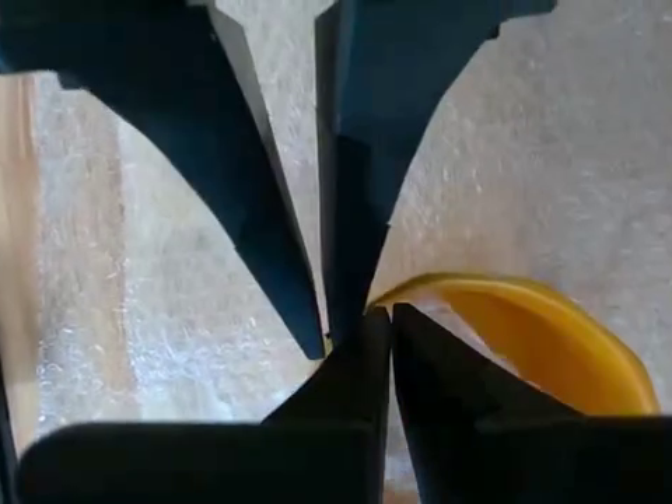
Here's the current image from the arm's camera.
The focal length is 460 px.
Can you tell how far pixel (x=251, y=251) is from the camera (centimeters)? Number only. 8.1
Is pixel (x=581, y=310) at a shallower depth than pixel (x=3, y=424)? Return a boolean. true
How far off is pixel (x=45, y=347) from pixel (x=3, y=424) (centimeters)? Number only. 4.6
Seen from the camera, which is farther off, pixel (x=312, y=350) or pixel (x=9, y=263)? pixel (x=9, y=263)
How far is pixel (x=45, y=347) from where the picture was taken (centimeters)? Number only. 23.5
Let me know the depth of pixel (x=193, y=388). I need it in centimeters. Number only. 21.8
